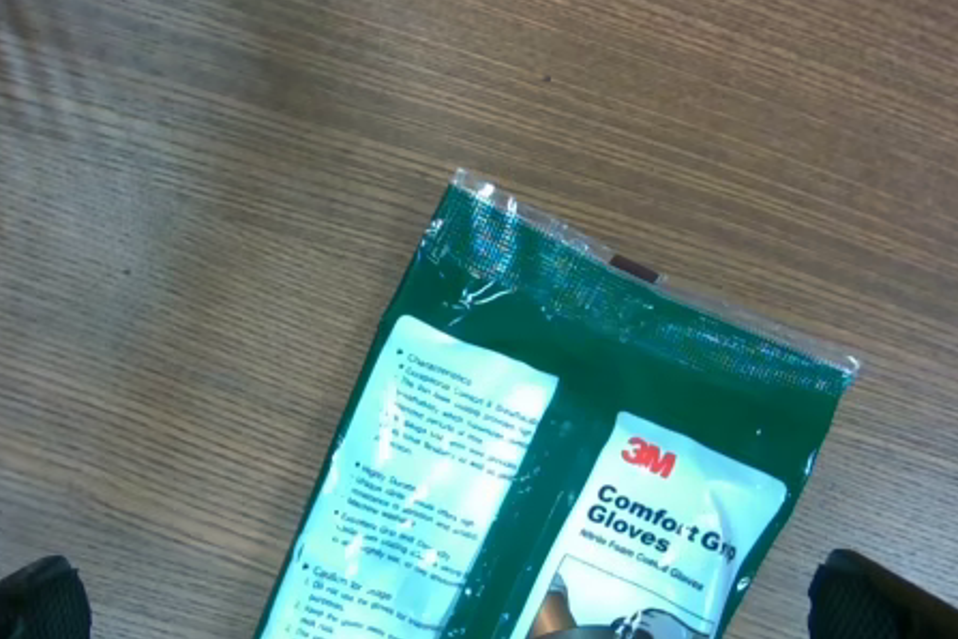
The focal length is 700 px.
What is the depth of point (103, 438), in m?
0.212
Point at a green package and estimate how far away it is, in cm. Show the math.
Position in the image: (584, 425)
Edge pixels: (333, 446), (721, 633)
Size in pixels = √((721 − 333)² + (633 − 446)²) = 431 px
Actual size ≈ 13.3 cm
Distance = focal length × actual size ÷ size in pixels = 700 × 13.3 ÷ 431 = 21.6 cm
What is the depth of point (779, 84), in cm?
22.2
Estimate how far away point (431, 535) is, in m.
0.206
